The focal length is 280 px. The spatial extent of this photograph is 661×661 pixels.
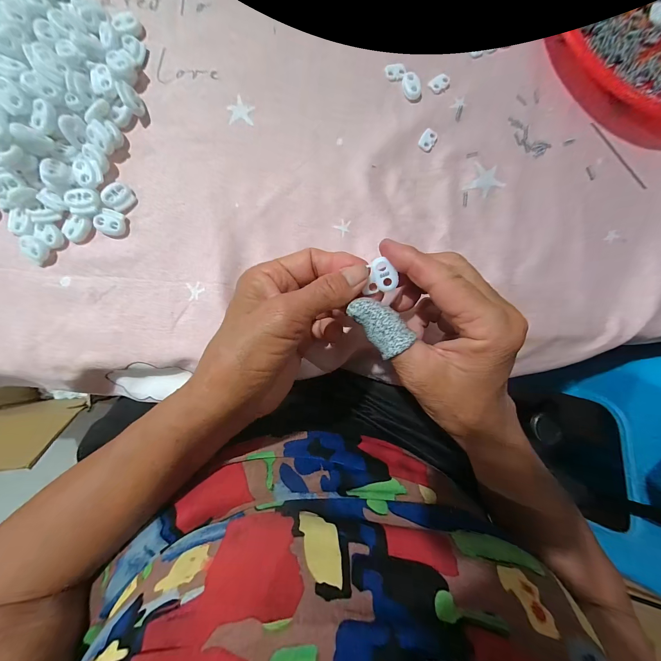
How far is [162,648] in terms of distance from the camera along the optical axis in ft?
0.368

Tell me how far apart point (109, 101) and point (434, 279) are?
0.281 m

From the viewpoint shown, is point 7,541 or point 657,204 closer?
point 7,541

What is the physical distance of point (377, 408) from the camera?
28.7 centimetres

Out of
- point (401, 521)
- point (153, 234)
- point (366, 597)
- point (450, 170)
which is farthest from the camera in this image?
point (450, 170)

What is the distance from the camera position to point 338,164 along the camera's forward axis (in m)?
0.244

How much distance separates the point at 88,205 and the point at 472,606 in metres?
0.351

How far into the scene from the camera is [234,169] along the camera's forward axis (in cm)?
23.7

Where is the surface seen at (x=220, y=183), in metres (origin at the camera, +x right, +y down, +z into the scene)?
(-0.092, -0.122, 0.235)

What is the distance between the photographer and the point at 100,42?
219 mm

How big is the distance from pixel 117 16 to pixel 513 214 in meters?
0.366

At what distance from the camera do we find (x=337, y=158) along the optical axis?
244mm

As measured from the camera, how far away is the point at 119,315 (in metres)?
0.224

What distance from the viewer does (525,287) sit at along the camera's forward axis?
255mm

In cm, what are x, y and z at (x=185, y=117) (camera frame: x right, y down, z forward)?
(-12.0, -17.6, 23.4)

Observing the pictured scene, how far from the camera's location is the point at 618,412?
34.6 centimetres

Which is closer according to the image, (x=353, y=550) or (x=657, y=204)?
(x=353, y=550)

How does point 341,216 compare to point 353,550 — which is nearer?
point 353,550

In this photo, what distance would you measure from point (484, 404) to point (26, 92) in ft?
1.223

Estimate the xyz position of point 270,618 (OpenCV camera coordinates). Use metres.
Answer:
(-0.025, 0.120, 0.117)

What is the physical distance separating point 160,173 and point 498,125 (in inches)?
11.76

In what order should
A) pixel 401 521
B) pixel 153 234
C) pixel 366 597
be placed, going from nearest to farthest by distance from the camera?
pixel 366 597
pixel 401 521
pixel 153 234

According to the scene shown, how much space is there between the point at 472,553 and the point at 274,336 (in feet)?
0.545
